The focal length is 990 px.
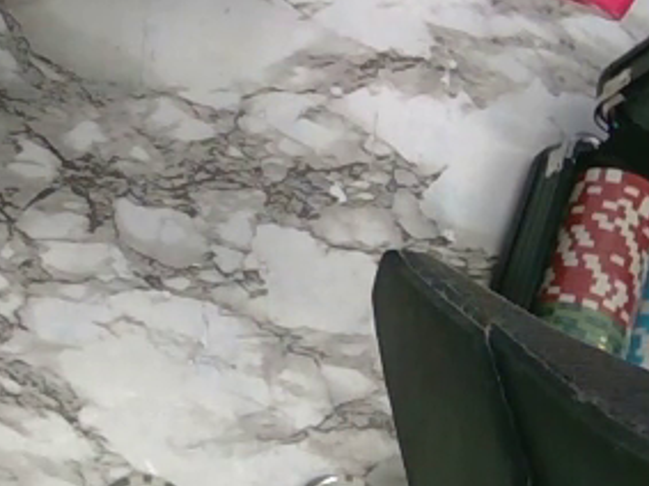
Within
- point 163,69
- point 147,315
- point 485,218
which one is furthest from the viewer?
point 485,218

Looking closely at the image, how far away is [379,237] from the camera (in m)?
0.437

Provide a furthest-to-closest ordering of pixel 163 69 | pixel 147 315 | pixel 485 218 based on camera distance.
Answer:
1. pixel 485 218
2. pixel 163 69
3. pixel 147 315

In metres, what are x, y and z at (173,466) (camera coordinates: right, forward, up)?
(-0.057, 0.369, -0.082)

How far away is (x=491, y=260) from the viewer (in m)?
0.457

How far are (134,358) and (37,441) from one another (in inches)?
1.86

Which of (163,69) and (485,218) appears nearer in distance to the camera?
(163,69)

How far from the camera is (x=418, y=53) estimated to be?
47.1 cm

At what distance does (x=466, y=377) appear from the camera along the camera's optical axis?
0.118 meters

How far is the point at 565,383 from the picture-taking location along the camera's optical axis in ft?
0.326

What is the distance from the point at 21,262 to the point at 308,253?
4.72 inches

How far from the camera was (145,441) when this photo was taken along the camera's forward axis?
366mm

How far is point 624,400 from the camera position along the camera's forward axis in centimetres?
9.6

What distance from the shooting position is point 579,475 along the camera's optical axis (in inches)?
3.62

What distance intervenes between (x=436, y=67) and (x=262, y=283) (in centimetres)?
14.3

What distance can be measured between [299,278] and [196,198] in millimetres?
54

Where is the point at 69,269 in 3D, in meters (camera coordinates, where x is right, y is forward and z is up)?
(-0.096, 0.366, -0.010)

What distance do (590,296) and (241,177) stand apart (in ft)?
0.477

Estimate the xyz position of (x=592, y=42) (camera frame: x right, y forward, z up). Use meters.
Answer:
(0.132, 0.526, 0.102)

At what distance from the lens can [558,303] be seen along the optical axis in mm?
423

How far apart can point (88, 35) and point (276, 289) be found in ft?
0.422
